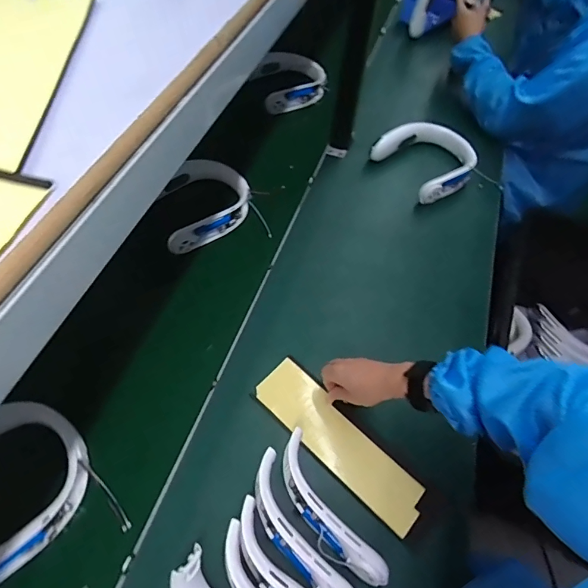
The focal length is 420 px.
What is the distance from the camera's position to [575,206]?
44.83 inches

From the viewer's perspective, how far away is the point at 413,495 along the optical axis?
1.889ft

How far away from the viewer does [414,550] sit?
0.539 metres

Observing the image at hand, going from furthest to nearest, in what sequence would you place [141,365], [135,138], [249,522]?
[141,365] → [249,522] → [135,138]

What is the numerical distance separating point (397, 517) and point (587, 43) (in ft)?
3.091

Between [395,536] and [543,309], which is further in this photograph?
[543,309]

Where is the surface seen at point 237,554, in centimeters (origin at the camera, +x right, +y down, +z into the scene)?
(-6.5, 30.2, 48.9)

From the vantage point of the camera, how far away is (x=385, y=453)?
60.9 centimetres

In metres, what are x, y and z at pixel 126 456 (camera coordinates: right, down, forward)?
(-0.229, 0.222, 0.578)

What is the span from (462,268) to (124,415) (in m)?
0.671

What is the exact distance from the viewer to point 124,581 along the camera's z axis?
1.662 feet

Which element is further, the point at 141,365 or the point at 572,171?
the point at 572,171

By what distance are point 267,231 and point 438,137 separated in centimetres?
47.7

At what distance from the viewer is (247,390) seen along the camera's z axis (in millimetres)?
644

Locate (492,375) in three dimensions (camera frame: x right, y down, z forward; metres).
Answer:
(0.201, 0.083, 0.427)

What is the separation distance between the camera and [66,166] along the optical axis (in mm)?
233

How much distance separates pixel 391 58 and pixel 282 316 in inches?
40.49

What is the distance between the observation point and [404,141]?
97.3 cm

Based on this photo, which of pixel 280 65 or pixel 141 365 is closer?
pixel 141 365

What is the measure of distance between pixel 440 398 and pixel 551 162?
3.116ft

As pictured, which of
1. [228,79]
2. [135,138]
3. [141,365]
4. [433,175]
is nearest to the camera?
[135,138]

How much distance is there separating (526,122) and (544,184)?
0.623ft

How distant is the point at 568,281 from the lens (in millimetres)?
1148
